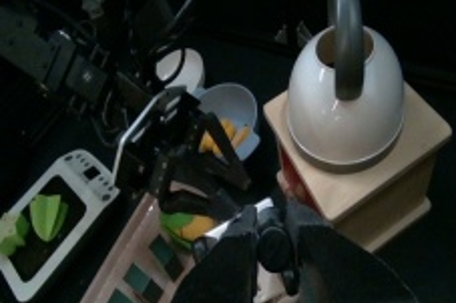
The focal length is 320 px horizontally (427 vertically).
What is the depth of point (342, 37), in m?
0.252
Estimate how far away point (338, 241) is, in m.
0.105
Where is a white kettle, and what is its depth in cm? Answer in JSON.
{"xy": [346, 93], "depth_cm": 27.0}
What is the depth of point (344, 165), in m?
0.304
